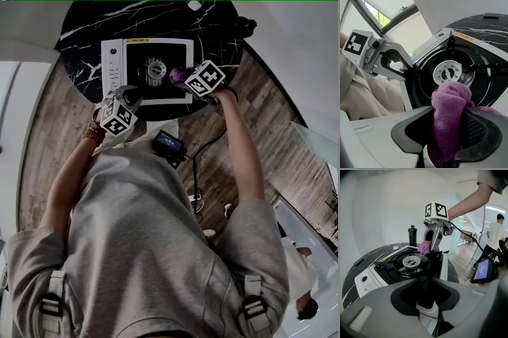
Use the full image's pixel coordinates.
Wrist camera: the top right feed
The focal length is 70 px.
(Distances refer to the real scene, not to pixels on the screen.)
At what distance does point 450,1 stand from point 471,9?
21.2 cm

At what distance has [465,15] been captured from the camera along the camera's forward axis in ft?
1.467

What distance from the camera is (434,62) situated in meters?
0.194

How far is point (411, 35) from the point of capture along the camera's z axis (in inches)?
44.84

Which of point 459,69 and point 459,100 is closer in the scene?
point 459,100

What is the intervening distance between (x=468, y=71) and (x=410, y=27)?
49.55 inches

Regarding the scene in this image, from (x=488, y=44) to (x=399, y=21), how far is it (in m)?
1.272

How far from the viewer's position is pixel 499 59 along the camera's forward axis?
0.302ft

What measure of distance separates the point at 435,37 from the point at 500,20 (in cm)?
41.4

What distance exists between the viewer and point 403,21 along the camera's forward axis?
916 millimetres

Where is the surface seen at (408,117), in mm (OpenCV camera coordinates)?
(-17, 34, 78)

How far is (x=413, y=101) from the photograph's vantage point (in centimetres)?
18.2

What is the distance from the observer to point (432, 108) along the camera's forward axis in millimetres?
94

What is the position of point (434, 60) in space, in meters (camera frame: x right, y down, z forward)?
(0.028, -0.063, 0.194)

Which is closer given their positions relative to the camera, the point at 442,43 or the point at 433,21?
the point at 442,43

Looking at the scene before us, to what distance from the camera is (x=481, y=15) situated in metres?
0.267

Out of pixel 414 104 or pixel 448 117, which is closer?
pixel 448 117
